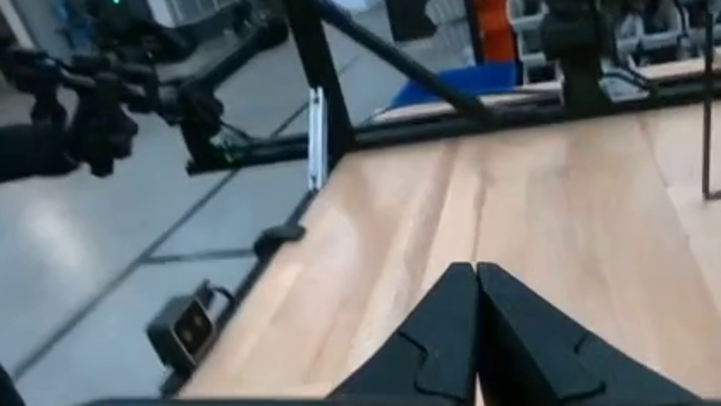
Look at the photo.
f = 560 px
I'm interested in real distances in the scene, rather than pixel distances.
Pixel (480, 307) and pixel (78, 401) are 230 cm apart.
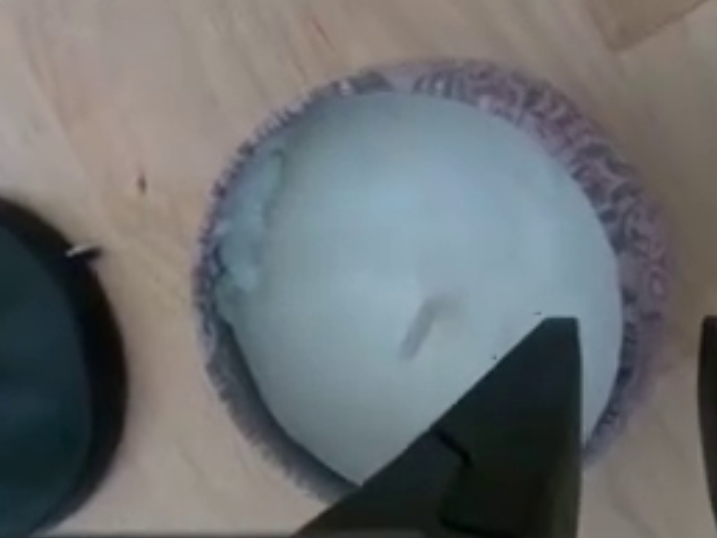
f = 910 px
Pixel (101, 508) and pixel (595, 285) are 12 cm apart.
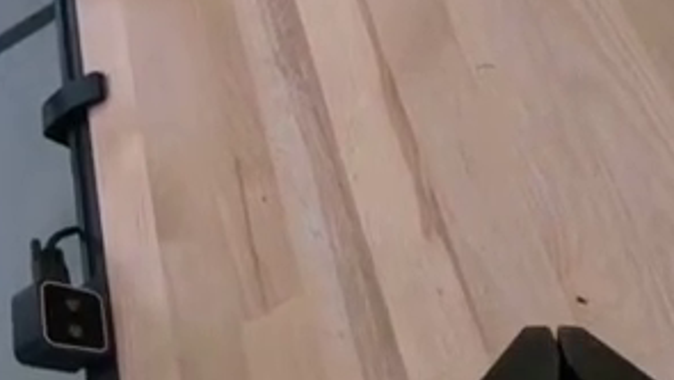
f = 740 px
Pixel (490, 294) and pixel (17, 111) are 218 cm apart.
